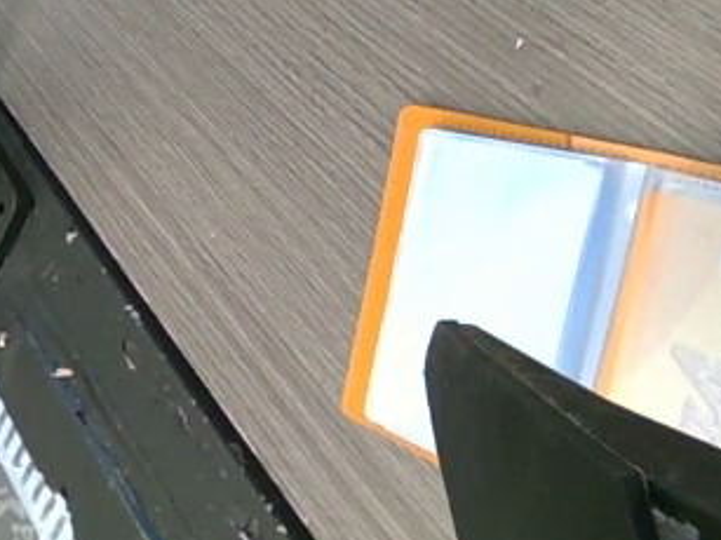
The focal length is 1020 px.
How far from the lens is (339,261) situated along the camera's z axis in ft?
1.15

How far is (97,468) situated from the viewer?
0.43 meters

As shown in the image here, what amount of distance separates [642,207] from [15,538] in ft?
1.12

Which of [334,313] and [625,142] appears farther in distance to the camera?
[334,313]

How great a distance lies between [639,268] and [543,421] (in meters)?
0.17

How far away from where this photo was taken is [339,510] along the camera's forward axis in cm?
35.2

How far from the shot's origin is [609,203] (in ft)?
0.92

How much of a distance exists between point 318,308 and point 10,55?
0.775 feet

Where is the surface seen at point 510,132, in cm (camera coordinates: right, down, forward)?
(4.1, -4.0, 30.4)

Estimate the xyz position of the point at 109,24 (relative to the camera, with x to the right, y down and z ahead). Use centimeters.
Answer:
(-11.0, -10.8, 43.2)

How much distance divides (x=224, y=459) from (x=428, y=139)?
0.15 metres

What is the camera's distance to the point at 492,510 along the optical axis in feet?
0.41

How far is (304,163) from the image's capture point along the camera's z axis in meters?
0.36

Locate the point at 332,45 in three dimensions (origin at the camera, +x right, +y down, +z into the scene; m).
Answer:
(-0.011, -0.077, 0.351)

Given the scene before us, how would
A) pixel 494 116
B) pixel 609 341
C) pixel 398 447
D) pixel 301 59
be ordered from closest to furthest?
pixel 609 341
pixel 494 116
pixel 398 447
pixel 301 59

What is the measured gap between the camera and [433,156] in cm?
31.6

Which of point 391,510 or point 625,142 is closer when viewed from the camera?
point 625,142

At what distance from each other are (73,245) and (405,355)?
0.638ft

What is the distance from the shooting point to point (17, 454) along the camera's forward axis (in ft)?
1.55

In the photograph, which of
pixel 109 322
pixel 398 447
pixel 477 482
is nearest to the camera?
pixel 477 482

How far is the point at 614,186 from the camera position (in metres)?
0.28

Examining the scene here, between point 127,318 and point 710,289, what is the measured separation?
0.24 metres

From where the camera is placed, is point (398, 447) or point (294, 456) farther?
point (294, 456)
